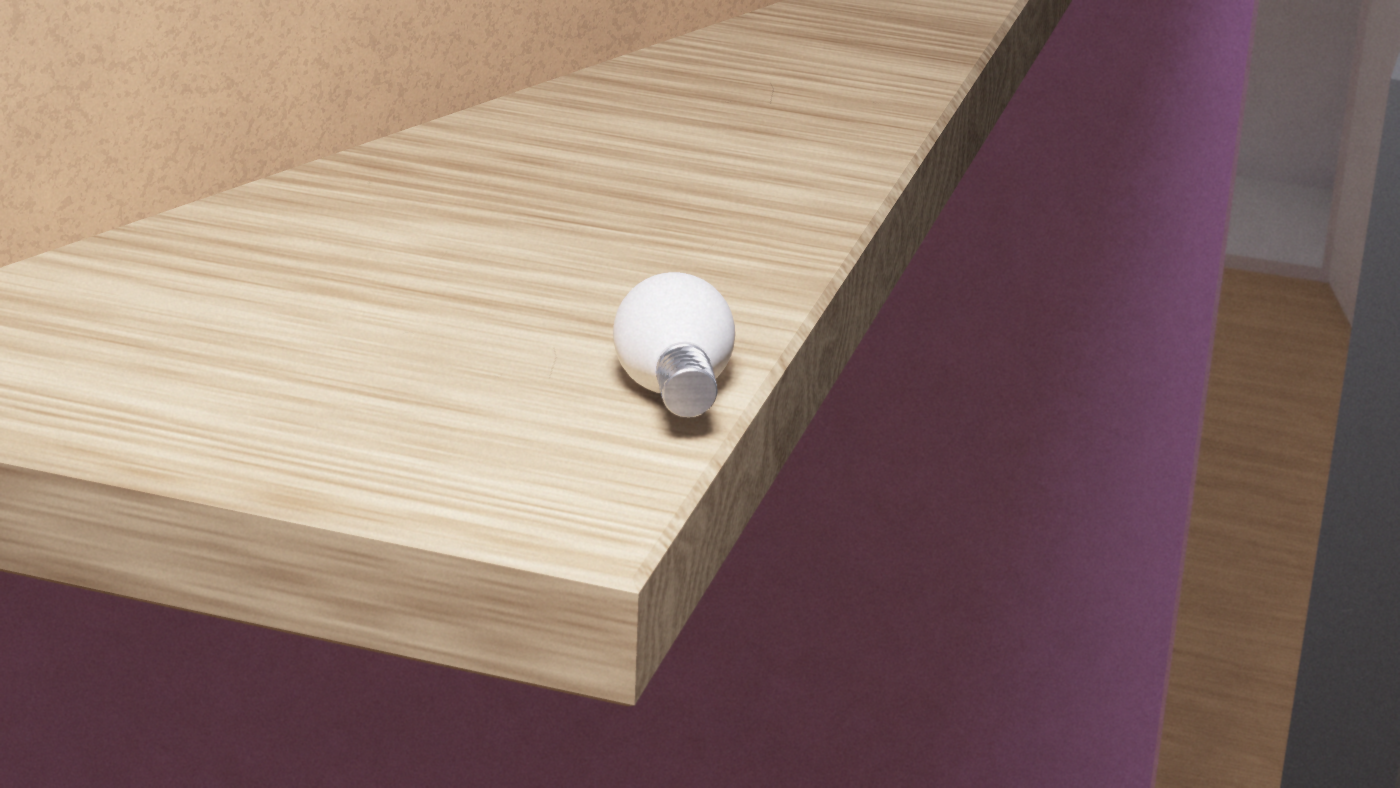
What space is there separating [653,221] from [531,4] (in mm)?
92

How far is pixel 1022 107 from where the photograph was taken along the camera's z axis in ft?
4.752

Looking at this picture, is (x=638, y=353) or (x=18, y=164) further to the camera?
(x=18, y=164)

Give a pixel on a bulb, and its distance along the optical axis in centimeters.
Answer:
(675, 339), 64.2 centimeters

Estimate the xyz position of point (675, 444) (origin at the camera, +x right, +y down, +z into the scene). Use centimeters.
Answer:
(-0.5, 1.1, 64.1)

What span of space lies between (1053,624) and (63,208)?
935 millimetres

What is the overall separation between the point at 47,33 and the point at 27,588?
44.51 inches

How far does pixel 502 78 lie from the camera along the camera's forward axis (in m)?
0.802

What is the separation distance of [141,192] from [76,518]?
122 mm

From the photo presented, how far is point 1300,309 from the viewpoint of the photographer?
286.4cm

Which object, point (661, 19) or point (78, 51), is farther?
point (661, 19)

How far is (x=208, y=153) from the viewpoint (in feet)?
2.416

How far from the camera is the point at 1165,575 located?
153.6 centimetres

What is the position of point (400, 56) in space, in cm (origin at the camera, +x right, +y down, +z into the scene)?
(-7.6, -8.5, 77.2)

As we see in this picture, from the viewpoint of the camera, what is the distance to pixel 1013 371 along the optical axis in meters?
1.512

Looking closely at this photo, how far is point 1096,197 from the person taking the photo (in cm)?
145.7

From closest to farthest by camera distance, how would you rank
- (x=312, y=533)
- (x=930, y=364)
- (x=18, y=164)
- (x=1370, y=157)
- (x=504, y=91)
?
(x=312, y=533) → (x=18, y=164) → (x=504, y=91) → (x=930, y=364) → (x=1370, y=157)

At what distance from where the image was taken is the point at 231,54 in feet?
2.397
